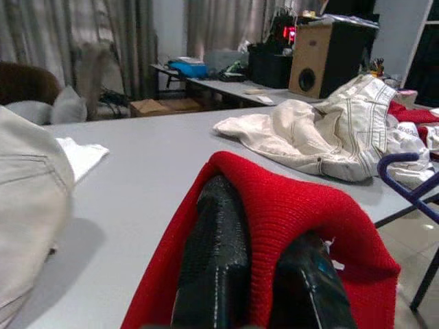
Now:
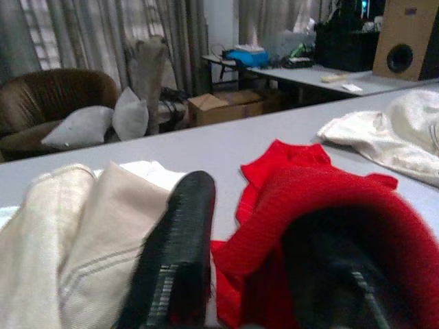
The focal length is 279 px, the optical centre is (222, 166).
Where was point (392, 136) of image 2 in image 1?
[271, 132]
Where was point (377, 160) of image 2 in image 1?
[250, 146]
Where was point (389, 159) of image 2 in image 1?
[258, 146]
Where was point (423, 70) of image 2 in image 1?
[322, 91]
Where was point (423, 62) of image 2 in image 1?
[321, 83]
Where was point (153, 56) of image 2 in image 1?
[96, 57]
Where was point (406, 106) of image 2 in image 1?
[282, 110]
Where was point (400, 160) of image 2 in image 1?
[264, 146]
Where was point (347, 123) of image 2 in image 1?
[239, 120]
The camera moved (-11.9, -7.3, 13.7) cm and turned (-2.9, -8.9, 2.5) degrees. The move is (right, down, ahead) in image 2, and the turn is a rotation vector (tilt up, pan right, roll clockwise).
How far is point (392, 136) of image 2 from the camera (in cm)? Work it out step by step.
Match in image 1: (271, 132)
Lens distortion: small
Without the rotation = (271, 132) rotated by (2.9, 8.9, -2.5) degrees = (316, 113)
Shift in x = 316 - 392 = -76 px
Pixels from centre = 316 - 222 = 94 px
Depth = (focal length · move right - pixels from centre · move ahead) / shift = (279 · (-11.9) - 94 · 13.7) / (-76) = (-3320.1 - 1287.8) / (-76) = -4607.9 / (-76) = 60.6 cm
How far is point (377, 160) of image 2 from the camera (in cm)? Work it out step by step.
Match in image 1: (250, 146)
Lens distortion: small
Without the rotation = (250, 146) rotated by (2.9, 8.9, -2.5) degrees = (294, 129)
Shift in x = 294 - 377 = -83 px
Pixels from centre = 294 - 222 = 72 px
Depth = (focal length · move right - pixels from centre · move ahead) / shift = (279 · (-11.9) - 72 · 13.7) / (-83) = (-3320.1 - 986.4) / (-83) = -4306.5 / (-83) = 51.9 cm
